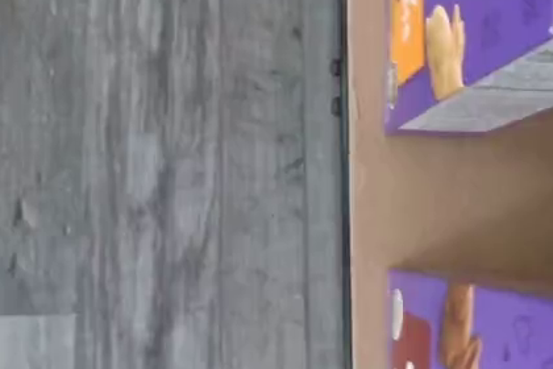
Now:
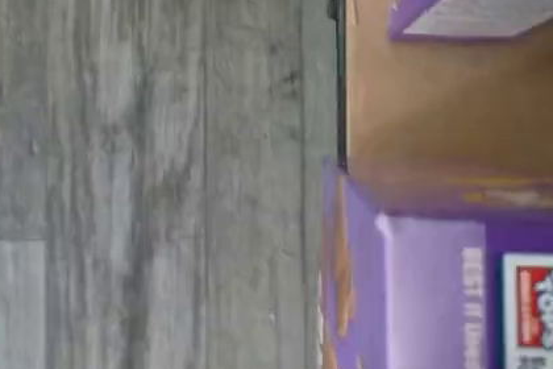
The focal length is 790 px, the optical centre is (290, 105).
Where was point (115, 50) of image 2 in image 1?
[141, 142]
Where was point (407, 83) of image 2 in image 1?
[401, 171]
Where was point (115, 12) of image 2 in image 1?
[142, 109]
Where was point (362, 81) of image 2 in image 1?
[363, 168]
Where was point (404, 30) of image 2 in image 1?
[400, 126]
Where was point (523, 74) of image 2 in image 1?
[496, 163]
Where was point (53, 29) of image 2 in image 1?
[87, 124]
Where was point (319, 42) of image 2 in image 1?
[319, 135]
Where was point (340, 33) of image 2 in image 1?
[344, 127]
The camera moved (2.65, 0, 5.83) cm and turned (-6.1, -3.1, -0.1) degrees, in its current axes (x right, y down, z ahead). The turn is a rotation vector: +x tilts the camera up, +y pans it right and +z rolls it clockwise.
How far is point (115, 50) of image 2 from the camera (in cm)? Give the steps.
Same point in image 1: (141, 142)
Lens distortion: small
Corrected for the turn = (141, 142) rotated by (6.1, 3.1, 0.1) degrees = (185, 58)
Shift in x = 185 - 115 = 70 px
Pixels from centre = 185 - 290 = -105 px
Depth = (focal length * move right - pixels from centre * move ahead) / shift = (790 * 2.65 - (-105) * 5.83) / 70 = (2093.5 - (-612.15)) / 70 = 2705.65 / 70 = 38.7 cm
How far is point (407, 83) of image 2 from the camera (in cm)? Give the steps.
Same point in image 1: (401, 171)
Lens distortion: small
Corrected for the turn = (401, 171) rotated by (6.1, 3.1, 0.1) degrees = (445, 87)
Shift in x = 445 - 407 = 38 px
Pixels from centre = 445 - 290 = 155 px
Depth = (focal length * move right - pixels from centre * move ahead) / shift = (790 * 2.65 - 155 * 5.83) / 38 = (2093.5 - 903.65) / 38 = 1189.85 / 38 = 31.3 cm
